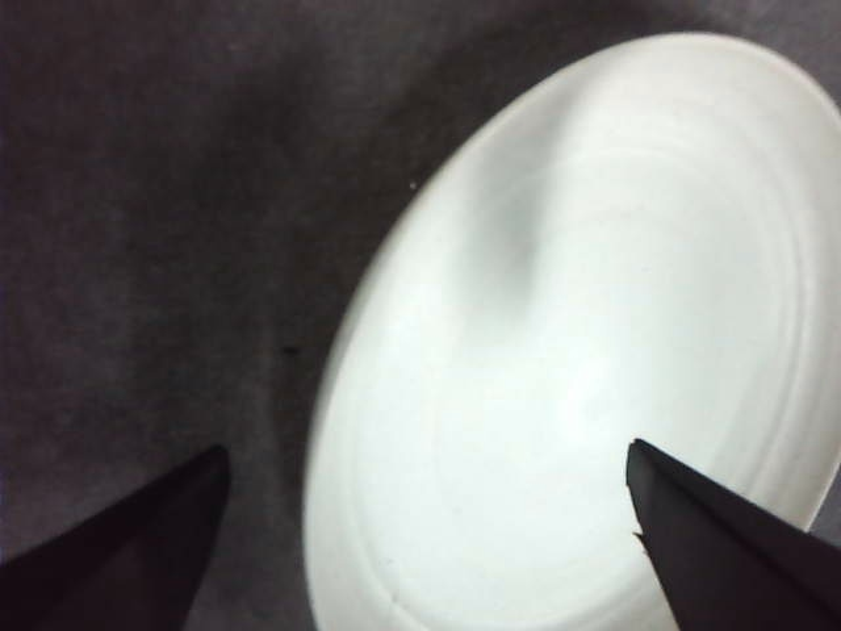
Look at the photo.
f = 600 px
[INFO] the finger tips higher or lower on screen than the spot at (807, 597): Higher.
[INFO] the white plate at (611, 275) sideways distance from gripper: Right 2.1 inches.
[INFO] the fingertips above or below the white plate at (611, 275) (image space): Below.
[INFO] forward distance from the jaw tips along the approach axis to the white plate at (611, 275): 2.5 inches.
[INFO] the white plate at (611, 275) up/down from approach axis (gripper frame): Up 0.8 inches.
